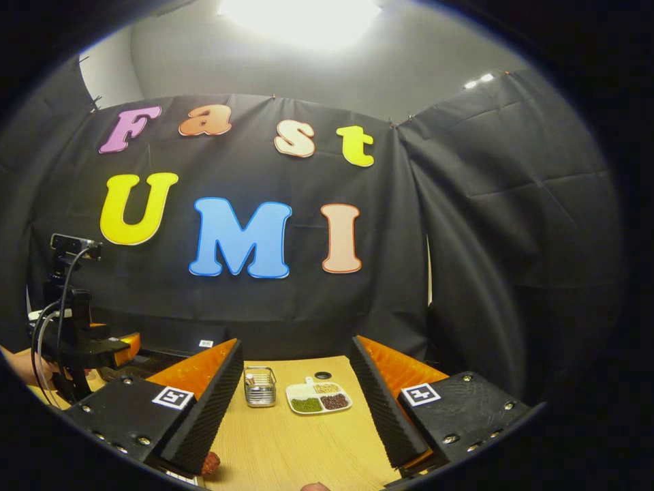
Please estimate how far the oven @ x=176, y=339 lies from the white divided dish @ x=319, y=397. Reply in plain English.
~15.1 inches

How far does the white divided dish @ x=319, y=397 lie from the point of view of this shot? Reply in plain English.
Roughly 16.5 inches from the viewpoint.

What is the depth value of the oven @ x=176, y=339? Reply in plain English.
That's 14.6 inches.

